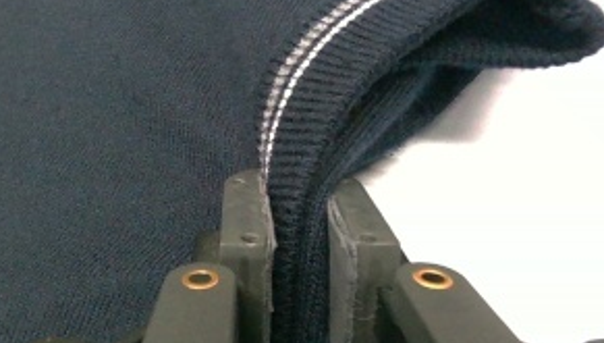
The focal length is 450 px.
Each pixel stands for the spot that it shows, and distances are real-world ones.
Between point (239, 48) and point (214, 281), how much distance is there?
0.088 metres

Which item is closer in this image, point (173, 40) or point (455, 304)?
point (455, 304)

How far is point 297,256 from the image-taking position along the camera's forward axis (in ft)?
0.292

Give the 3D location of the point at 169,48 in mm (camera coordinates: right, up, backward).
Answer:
(-46, 42, -152)

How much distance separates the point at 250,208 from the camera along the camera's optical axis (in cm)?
8.6

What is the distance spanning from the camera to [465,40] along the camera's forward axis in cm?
11.7

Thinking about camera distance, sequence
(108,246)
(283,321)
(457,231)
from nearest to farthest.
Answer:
(283,321)
(108,246)
(457,231)

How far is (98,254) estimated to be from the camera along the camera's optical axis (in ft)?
0.365

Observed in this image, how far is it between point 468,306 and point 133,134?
10.8 centimetres

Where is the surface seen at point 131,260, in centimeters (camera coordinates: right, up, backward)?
(-4.3, -2.3, -11.0)

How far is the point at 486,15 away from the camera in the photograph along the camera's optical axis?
0.392 ft

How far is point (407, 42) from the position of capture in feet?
0.316

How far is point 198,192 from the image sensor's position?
121 millimetres

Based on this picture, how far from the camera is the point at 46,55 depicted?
15.5 centimetres

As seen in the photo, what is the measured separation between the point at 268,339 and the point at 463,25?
90 mm

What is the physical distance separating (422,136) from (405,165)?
12 mm

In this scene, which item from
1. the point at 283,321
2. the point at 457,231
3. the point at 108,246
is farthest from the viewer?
the point at 457,231

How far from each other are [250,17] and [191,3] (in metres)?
0.033

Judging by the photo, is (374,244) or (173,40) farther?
(173,40)

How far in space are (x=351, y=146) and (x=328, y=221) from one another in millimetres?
19

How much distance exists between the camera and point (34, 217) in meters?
0.120

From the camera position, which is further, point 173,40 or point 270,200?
point 173,40

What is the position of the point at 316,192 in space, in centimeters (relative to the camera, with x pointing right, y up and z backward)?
(0.3, -0.4, -9.3)
